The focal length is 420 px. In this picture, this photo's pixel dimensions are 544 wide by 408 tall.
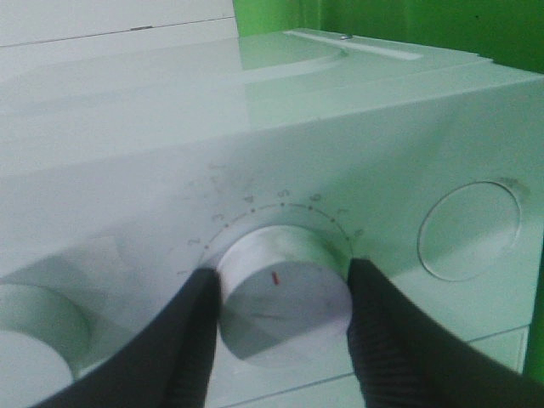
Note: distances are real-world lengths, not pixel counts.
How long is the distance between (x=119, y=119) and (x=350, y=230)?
79 mm

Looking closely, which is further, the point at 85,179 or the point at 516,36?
the point at 516,36

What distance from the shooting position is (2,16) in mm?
757

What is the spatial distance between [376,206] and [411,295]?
1.47 inches

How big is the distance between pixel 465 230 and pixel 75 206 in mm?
114

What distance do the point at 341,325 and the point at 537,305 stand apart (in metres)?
0.093

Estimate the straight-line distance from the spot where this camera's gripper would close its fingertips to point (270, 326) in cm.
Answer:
1.0

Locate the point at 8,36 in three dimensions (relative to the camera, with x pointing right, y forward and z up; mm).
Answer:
(-473, 770, 273)

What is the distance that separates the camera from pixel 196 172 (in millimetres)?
110

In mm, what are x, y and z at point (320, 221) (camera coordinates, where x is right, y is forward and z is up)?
(14, 122, -10)

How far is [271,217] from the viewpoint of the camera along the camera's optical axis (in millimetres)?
118

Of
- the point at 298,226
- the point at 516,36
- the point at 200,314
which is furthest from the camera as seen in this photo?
the point at 516,36

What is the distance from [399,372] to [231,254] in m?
0.053

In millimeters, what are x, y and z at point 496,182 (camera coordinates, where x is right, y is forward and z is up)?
(68, 130, 2)

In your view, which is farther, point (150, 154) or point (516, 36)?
point (516, 36)

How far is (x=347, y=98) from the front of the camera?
12.6 centimetres

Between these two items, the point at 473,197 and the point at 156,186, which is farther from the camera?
the point at 473,197

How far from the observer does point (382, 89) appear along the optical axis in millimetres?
131

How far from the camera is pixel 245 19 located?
74.9 centimetres

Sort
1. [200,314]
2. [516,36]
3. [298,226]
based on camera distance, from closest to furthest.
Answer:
[200,314] → [298,226] → [516,36]

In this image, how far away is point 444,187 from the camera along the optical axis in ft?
0.415

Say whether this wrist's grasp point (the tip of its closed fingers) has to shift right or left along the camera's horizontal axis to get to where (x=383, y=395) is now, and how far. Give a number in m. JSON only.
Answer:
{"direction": "right", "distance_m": 0.023}

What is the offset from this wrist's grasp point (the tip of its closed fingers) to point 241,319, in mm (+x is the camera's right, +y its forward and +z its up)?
(-8, -11, -2)

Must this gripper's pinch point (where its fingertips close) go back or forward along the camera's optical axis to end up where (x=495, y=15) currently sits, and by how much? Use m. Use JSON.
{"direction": "forward", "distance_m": 0.046}

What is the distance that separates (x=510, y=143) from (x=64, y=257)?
0.422 ft

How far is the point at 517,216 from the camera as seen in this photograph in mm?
136

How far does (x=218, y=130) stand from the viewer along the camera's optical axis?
0.368 feet
